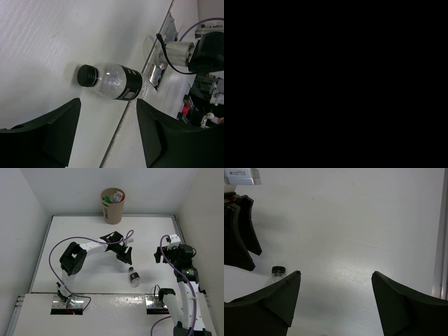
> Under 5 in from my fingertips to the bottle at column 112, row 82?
Yep.
